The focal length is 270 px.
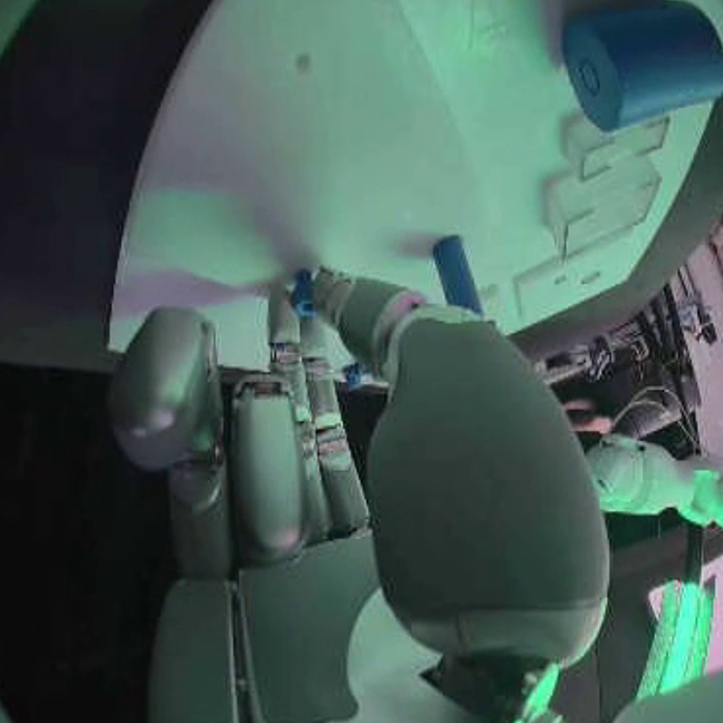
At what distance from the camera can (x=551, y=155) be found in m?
0.095

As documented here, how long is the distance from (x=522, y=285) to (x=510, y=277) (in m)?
0.014

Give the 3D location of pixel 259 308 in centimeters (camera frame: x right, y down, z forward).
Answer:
(-6.4, -2.7, 15.9)

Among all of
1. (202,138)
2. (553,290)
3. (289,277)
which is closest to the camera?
(202,138)

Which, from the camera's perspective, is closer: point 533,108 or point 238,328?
point 533,108

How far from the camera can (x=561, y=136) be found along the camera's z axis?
0.085 m

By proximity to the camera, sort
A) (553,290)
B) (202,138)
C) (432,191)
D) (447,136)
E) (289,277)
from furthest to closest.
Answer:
(553,290)
(289,277)
(432,191)
(447,136)
(202,138)

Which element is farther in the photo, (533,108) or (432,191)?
(432,191)

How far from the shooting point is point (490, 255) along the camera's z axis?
16.3 centimetres

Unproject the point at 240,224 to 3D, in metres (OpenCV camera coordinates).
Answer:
(-0.053, -0.048, 0.102)

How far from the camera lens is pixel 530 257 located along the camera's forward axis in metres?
0.171

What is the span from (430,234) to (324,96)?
8.5 cm

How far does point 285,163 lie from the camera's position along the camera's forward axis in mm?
86

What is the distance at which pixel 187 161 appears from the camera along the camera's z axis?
0.071 m

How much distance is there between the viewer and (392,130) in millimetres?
84

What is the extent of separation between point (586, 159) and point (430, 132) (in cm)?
7.6

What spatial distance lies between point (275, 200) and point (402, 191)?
5.5 cm

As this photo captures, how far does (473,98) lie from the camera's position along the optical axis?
0.074 m

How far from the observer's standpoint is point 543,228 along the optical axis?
14.3 centimetres

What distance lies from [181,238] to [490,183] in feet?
0.475

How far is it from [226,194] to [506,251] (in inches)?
6.66

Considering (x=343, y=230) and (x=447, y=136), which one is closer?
(x=447, y=136)

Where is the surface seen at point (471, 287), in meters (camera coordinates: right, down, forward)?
(0.052, -0.029, 0.118)
